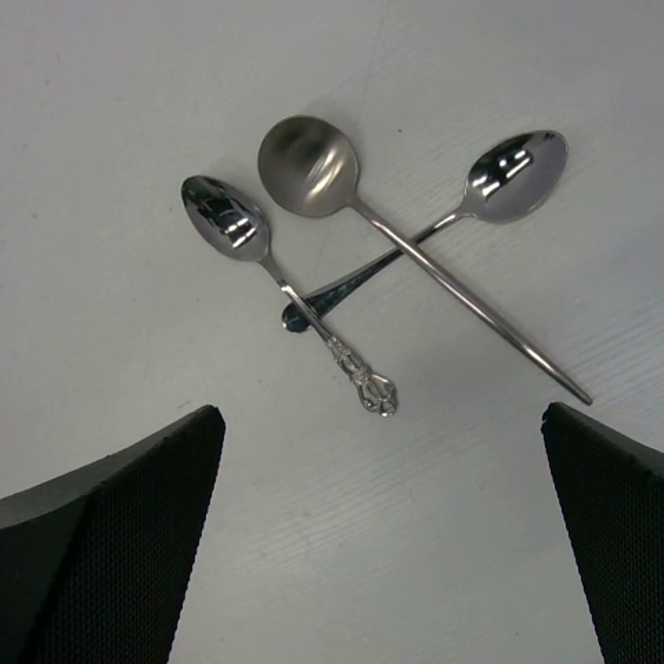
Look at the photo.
Q1. How much more must the gripper move forward for its fingers to be level with the silver spoon @ x=518, y=173?
A. 0.25 m
B. 0.14 m
C. 0.45 m
D. 0.08 m
A1. B. 0.14 m

Q2. hmm, the silver spoon @ x=518, y=173... left of my hand or right?
A. left
B. right
A2. B. right

